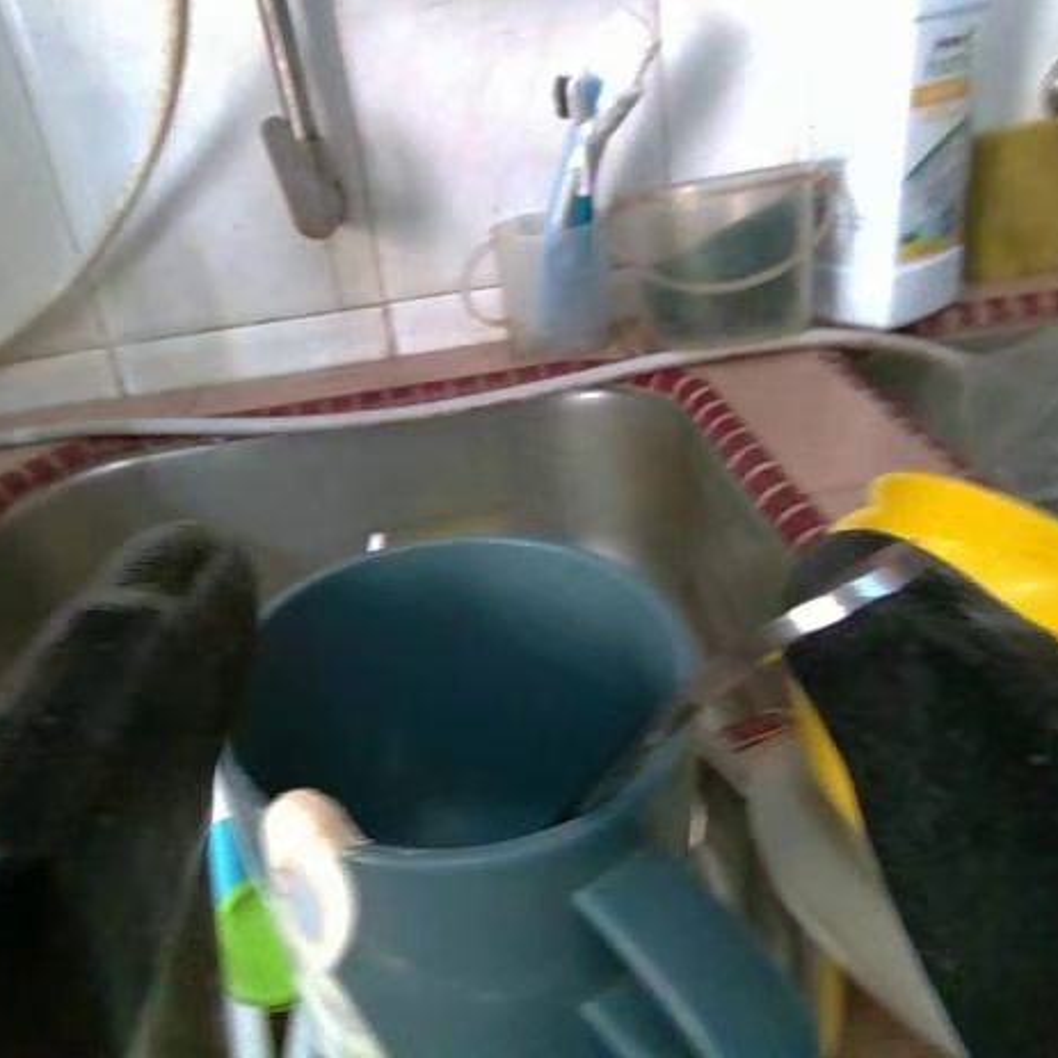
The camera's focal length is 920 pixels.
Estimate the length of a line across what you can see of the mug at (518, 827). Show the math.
Real size ≈ 6.8 cm
Edges: (273, 904), (694, 773)
Size in pixels = sqrt((694 - 273)^2 + (904 - 773)^2) = 441 px
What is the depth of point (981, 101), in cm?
56.8
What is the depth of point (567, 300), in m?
0.550
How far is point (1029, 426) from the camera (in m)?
0.522
